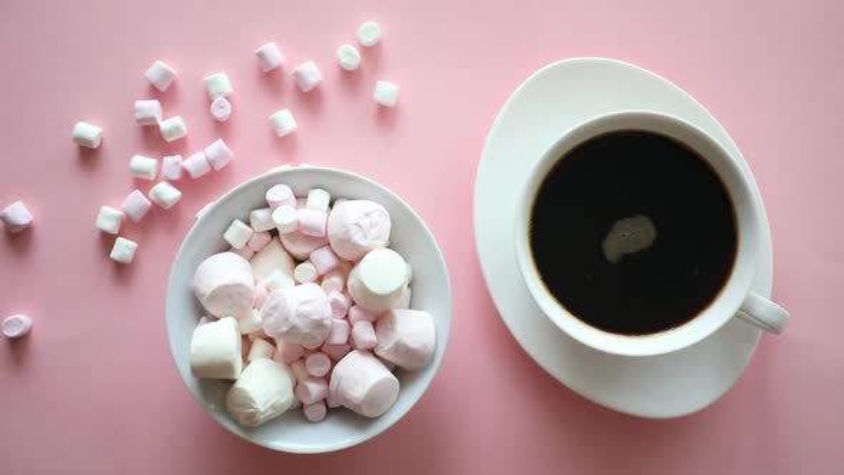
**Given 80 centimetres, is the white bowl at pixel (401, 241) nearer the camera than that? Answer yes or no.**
Yes.

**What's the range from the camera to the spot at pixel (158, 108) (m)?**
0.51 metres.

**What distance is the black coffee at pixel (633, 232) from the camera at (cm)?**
45 centimetres.

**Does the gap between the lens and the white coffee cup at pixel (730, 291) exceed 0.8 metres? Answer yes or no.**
No.

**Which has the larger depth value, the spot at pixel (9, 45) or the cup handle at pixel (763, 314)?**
The spot at pixel (9, 45).

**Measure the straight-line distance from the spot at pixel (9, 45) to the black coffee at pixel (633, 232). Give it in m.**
0.32 metres.

